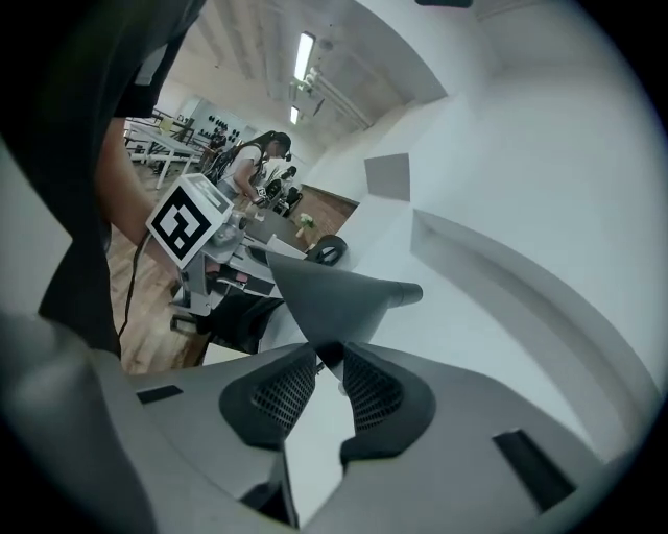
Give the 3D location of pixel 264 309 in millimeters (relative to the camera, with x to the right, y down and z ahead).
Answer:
(-345, 220, 740)

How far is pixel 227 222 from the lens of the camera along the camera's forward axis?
170mm

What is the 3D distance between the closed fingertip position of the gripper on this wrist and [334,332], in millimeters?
14

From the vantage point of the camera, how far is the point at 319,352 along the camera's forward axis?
0.356ft

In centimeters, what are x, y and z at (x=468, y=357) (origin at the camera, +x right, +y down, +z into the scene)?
(42.0, 28.6, 36.0)

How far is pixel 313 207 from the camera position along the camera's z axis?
2.689 metres

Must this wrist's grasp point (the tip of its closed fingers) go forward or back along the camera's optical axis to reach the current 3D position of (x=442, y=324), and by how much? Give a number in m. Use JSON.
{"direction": "forward", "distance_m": 0.370}

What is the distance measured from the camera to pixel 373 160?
752 millimetres

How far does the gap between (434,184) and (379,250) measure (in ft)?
1.272

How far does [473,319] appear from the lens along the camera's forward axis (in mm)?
400

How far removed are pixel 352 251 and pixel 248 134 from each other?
6441 mm

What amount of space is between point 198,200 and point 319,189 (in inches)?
108.25

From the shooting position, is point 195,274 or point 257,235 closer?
point 195,274

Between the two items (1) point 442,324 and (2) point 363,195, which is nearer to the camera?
(1) point 442,324

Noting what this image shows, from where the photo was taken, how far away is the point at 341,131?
138.87 inches

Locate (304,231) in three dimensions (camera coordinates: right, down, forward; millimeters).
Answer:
(-373, -441, 1968)

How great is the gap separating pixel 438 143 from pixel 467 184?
235 millimetres

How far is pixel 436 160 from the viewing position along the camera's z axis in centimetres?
53.6

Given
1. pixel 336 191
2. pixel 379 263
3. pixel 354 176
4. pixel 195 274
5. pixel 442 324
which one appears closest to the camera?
pixel 195 274

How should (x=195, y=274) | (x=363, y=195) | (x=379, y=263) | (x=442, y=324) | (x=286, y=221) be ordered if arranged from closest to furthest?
(x=195, y=274), (x=442, y=324), (x=379, y=263), (x=363, y=195), (x=286, y=221)

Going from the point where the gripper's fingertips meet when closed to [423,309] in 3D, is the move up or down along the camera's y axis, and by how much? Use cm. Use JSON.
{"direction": "down", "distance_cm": 11.9}

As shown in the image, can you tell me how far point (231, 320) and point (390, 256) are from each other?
2.851 feet

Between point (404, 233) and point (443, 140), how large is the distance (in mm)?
465

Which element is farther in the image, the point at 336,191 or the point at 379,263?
the point at 336,191

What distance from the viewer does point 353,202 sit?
4.484ft

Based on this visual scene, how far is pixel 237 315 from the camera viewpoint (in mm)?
726

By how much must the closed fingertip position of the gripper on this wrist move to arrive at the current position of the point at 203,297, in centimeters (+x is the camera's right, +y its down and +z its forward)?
(-15.8, -1.2, 5.7)
